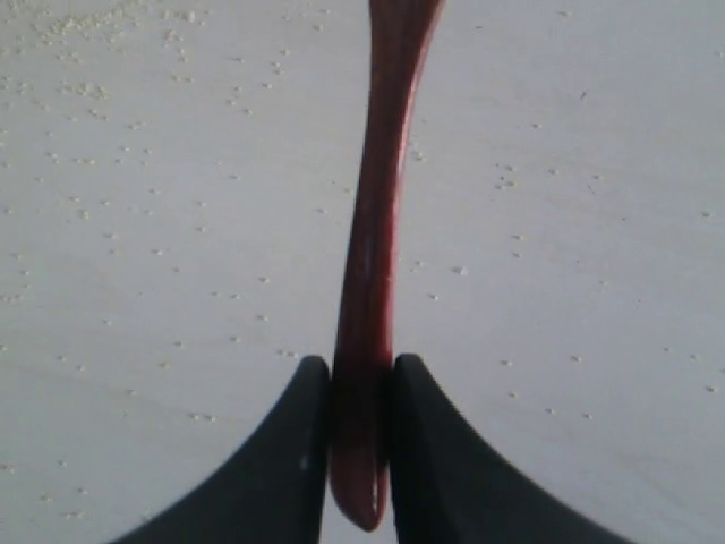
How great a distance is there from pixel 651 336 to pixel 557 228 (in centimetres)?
5.4

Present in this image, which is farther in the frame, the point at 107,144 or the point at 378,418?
the point at 107,144

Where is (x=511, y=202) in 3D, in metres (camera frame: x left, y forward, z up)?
(-0.061, 0.224, 0.018)

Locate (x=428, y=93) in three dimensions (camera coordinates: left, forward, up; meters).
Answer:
(-0.028, 0.230, 0.064)

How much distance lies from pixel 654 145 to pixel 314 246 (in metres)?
0.142

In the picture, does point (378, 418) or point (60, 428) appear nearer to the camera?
point (378, 418)

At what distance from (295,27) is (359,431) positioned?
0.180m

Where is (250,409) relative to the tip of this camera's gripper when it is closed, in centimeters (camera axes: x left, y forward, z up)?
(4.2, 9.8, -3.1)

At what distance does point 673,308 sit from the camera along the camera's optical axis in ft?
0.719

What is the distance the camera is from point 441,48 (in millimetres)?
232

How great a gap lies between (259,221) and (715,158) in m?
0.184

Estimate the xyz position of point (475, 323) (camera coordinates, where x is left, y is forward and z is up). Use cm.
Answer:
(-4.5, 22.0, -3.0)

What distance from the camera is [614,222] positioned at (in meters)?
0.223

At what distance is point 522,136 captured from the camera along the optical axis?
22.7 centimetres

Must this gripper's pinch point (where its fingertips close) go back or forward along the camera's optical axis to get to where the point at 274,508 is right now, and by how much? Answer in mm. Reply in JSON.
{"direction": "back", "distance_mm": 55}

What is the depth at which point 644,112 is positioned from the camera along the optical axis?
228 millimetres

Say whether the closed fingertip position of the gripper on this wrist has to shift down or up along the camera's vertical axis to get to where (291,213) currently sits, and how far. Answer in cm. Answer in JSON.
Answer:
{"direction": "up", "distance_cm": 4.6}

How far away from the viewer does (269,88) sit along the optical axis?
231 mm

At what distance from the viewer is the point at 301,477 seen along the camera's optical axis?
0.243ft

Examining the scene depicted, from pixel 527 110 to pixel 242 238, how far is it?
127mm

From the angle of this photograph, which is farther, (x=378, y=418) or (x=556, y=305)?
(x=556, y=305)

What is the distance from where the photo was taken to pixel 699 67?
23.0cm

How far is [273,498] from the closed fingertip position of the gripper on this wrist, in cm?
5.3

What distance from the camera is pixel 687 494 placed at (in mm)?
212

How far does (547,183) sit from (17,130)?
0.711 feet
